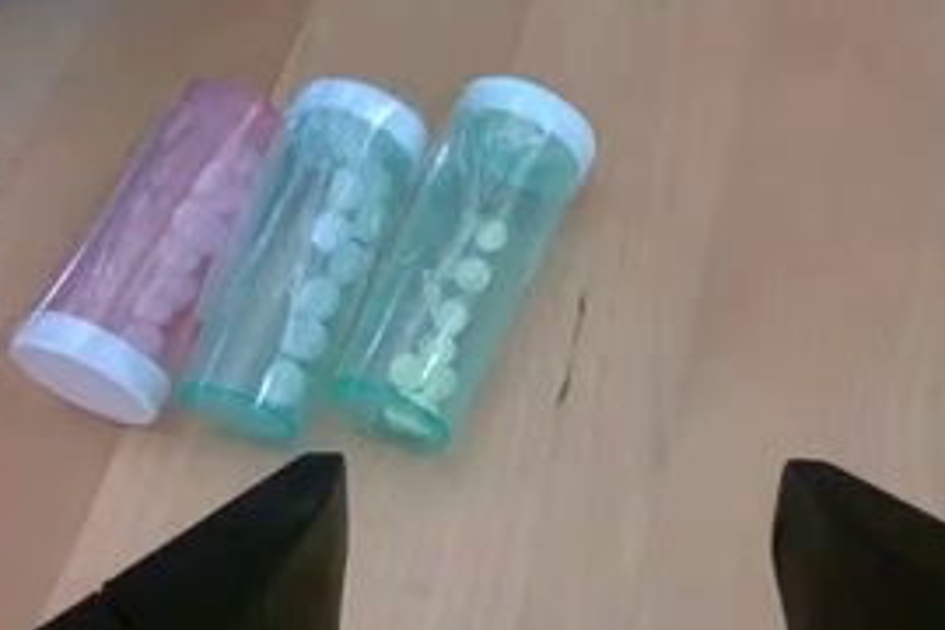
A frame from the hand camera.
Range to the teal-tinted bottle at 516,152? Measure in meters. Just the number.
0.200

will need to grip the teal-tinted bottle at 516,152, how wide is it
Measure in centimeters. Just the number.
2.5

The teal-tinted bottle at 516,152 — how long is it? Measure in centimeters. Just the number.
6.7

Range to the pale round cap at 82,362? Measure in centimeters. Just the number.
18.8

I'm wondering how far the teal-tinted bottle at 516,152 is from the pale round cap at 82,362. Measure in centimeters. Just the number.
8.2

